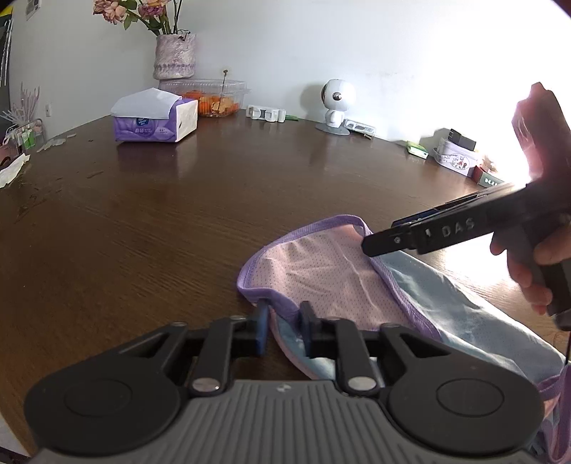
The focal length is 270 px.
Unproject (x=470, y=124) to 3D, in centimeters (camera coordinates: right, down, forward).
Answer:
(49.0, -31.1, 52.9)

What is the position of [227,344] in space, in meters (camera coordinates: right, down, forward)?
(-0.018, 0.032, 0.078)

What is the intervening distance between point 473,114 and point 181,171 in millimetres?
701

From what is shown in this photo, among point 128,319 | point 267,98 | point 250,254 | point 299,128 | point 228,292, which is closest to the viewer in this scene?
point 128,319

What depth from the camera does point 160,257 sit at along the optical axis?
20.3cm

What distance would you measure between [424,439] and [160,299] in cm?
17.6

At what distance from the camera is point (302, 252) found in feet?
0.730

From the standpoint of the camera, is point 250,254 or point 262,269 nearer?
point 262,269

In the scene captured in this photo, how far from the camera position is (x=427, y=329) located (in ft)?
0.510

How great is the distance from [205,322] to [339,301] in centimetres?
9.2

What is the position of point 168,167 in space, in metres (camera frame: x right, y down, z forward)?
(-0.165, -0.104, 0.338)

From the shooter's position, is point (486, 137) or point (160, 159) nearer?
point (160, 159)

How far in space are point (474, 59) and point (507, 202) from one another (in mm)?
633

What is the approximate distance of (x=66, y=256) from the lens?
0.597ft

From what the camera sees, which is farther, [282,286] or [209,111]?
[209,111]

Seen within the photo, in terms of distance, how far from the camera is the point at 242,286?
0.601 feet

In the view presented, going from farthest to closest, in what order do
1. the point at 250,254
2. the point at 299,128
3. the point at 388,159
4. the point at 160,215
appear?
1. the point at 299,128
2. the point at 388,159
3. the point at 160,215
4. the point at 250,254

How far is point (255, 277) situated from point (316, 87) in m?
0.630

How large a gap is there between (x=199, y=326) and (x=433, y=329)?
0.508 ft

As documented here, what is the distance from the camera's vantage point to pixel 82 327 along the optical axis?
5.37 inches

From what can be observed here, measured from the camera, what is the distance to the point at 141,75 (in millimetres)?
765

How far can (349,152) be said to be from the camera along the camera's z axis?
19.01 inches

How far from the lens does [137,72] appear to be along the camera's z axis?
2.501ft
